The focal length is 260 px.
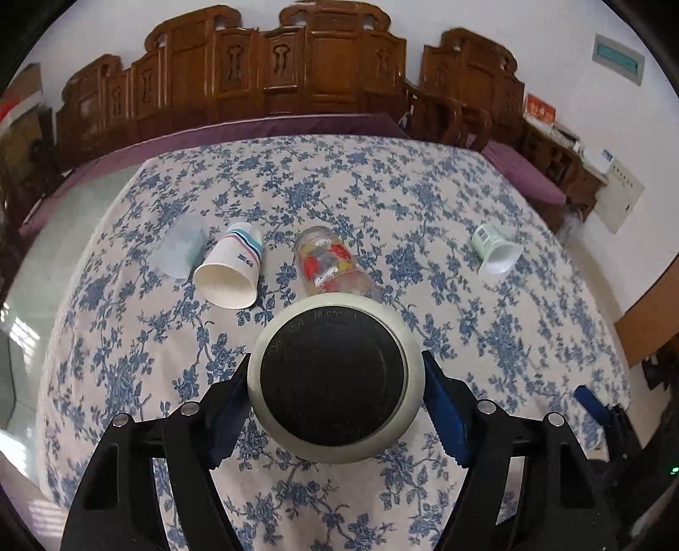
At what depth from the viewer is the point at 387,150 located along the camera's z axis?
1.841 feet

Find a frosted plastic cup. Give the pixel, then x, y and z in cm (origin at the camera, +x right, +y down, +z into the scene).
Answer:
(180, 246), at (-19.2, -5.1, 27.3)

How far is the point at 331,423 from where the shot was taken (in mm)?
87

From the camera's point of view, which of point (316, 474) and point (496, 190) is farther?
point (496, 190)

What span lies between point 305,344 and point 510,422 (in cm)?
8.1

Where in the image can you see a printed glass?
(329, 265)

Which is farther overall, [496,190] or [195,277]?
[496,190]

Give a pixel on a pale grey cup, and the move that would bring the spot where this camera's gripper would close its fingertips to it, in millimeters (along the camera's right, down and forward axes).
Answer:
[335,382], offset (-1, 1, -37)

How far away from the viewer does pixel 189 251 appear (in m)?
0.28

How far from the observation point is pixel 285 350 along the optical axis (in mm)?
102

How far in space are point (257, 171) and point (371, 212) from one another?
0.24 meters

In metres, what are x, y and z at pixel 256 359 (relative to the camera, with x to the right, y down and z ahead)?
(-0.034, 0.029, 0.101)

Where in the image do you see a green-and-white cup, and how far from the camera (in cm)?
(497, 248), 31.1 cm

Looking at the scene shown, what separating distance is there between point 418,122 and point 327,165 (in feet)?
2.17

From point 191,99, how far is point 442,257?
1.32 metres

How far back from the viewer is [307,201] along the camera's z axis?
1.333 ft

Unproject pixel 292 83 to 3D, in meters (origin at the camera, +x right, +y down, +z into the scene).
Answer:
(-0.214, -0.946, 0.916)

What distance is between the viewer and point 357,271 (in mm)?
246

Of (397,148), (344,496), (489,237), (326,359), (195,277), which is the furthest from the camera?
(397,148)

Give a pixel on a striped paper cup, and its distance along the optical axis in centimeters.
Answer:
[231, 269], 23.8 centimeters

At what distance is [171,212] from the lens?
0.38 meters

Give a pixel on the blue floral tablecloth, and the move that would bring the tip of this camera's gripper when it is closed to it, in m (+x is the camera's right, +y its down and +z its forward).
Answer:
(467,318), offset (0.160, 0.003, 0.165)

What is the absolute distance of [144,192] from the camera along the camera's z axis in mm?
413
